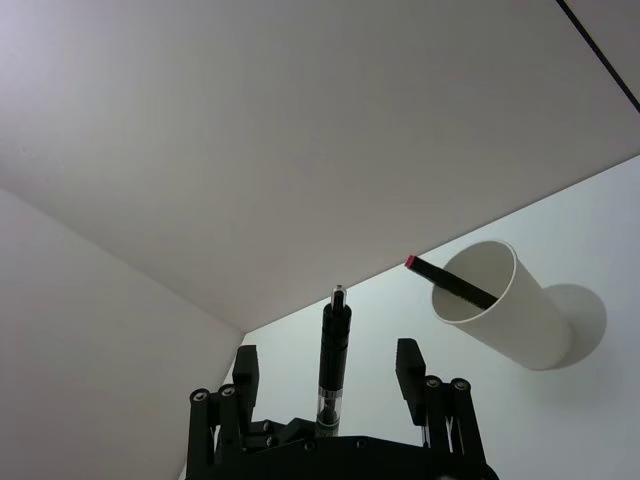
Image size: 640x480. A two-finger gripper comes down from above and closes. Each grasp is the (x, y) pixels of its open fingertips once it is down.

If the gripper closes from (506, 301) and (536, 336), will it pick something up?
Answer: Yes

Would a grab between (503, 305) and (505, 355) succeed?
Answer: Yes

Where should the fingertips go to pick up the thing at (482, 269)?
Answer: [[458, 344], [546, 285]]

